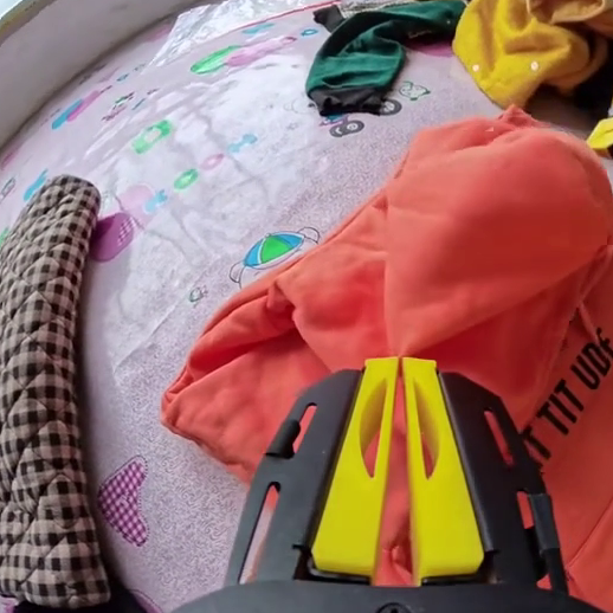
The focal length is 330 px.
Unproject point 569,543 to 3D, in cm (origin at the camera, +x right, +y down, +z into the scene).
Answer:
(22.0, 19.9, 17.3)

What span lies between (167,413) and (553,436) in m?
0.347

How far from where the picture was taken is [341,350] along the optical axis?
0.257 m

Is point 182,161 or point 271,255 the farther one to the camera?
point 182,161

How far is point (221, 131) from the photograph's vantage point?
53.8 cm

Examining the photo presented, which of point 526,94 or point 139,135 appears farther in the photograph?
point 139,135

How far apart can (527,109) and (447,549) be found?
0.637m

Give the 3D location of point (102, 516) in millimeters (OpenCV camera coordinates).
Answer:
(-253, 222, 305)

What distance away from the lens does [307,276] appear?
28.1 centimetres

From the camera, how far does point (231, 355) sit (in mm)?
297

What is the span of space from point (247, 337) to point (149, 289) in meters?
0.201

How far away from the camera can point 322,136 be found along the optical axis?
0.469 meters

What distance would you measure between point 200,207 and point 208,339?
0.238m

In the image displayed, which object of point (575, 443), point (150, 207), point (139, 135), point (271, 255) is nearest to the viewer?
point (575, 443)

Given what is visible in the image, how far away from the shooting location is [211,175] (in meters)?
0.486

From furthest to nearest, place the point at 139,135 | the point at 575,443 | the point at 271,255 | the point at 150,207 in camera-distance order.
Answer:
1. the point at 139,135
2. the point at 150,207
3. the point at 271,255
4. the point at 575,443

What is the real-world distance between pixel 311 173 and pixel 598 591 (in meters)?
0.572

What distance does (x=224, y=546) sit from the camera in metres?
0.253

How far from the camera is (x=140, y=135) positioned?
2.037 ft

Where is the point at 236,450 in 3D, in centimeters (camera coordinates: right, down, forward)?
(-6.0, 11.1, 25.0)

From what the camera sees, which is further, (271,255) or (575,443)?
(271,255)

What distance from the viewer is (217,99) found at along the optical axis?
23.67 inches

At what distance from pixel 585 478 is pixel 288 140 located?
0.563 m
